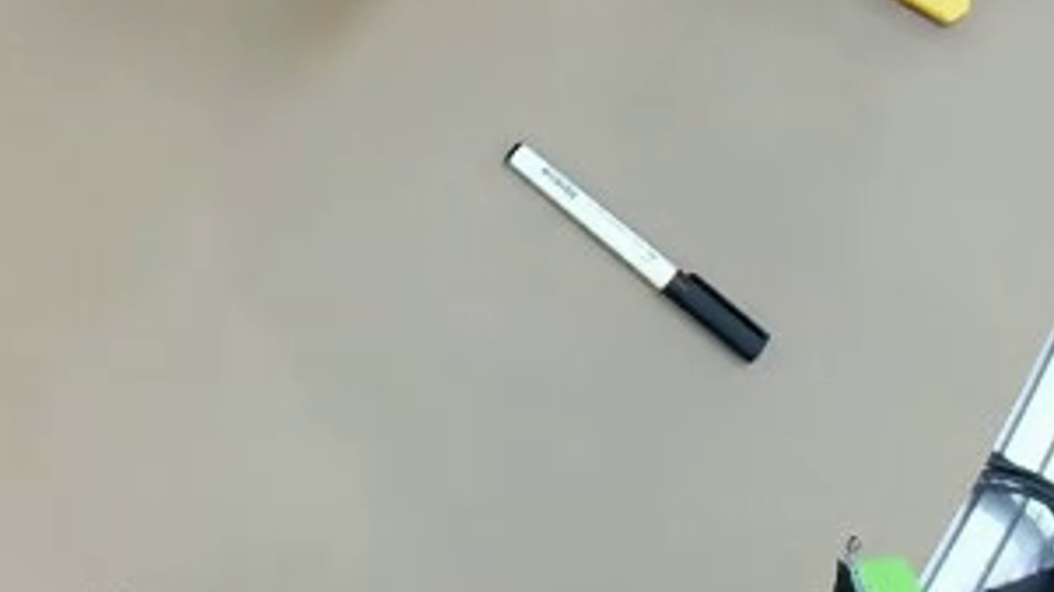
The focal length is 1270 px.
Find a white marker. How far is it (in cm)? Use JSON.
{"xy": [565, 194], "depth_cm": 53.3}
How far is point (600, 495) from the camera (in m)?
0.51
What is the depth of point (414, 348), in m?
0.52
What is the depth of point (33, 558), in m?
0.49
